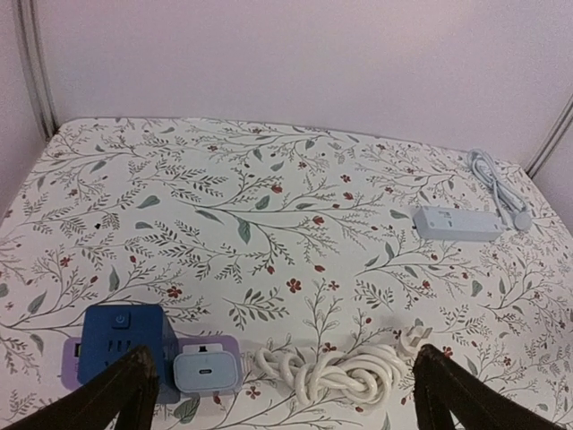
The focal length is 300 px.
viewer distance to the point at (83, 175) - 37.7 cm
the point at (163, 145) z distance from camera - 44.9 cm
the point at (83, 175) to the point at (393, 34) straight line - 53.3 cm
